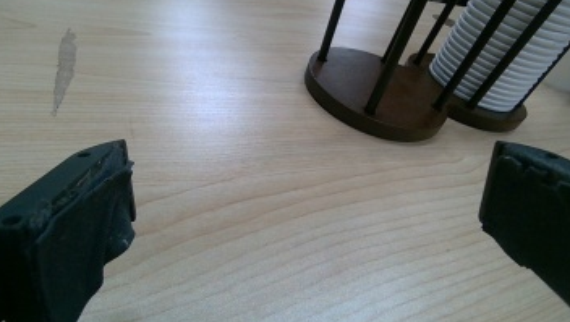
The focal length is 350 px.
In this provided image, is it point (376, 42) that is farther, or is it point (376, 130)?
point (376, 42)

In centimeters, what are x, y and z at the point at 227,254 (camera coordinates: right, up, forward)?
(-2.3, -3.7, 13.9)

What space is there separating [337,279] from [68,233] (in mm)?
109

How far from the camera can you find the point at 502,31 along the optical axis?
24.7cm

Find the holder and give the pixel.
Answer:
(381,94)

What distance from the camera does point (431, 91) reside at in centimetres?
27.8

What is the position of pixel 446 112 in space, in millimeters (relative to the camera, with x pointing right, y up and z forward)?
(117, 36, 260)

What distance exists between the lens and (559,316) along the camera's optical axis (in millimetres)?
164

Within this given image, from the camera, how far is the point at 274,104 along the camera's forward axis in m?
0.227

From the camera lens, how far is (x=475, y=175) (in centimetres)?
23.0

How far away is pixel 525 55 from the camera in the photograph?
251 mm

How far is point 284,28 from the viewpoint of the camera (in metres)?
0.326

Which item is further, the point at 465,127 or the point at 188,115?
the point at 465,127

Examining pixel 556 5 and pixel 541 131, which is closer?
pixel 556 5

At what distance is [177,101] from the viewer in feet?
0.658

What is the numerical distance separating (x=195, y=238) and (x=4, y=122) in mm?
106

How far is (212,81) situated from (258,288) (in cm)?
14.1

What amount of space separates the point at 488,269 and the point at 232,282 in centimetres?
12.4
